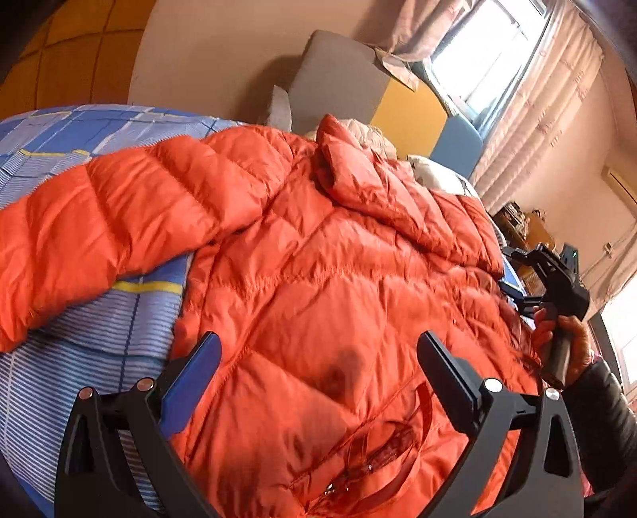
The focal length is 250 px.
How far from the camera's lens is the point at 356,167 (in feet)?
0.882

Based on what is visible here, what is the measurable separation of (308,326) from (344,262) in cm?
7.0

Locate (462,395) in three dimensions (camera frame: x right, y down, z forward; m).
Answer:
(0.050, 0.046, 0.066)

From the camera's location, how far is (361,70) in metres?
0.803

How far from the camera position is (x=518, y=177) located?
1.299 meters

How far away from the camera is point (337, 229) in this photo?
21.8 cm

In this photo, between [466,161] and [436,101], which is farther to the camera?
[466,161]

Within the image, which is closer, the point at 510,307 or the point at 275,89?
the point at 510,307

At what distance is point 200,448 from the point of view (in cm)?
8.2

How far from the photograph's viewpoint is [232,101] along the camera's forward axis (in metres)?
1.078

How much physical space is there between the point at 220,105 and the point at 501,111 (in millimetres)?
1706

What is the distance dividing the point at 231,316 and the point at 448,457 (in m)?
0.175

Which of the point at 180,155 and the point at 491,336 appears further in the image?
the point at 491,336

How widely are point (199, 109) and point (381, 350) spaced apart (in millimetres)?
1508

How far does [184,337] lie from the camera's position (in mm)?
117

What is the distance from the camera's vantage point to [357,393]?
0.130 metres

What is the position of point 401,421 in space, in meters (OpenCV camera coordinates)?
(0.052, 0.097, 0.124)

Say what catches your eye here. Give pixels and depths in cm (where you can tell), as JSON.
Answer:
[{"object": "orange puffer jacket", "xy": [327, 255], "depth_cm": 19.5}, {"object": "padded headboard", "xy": [339, 76], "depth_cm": 80.7}, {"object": "curtained window", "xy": [490, 52]}, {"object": "blue plaid sheet", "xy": [92, 132]}, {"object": "hood", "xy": [358, 167], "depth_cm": 27.1}, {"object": "pale pillow", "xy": [434, 173], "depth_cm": 85.7}]
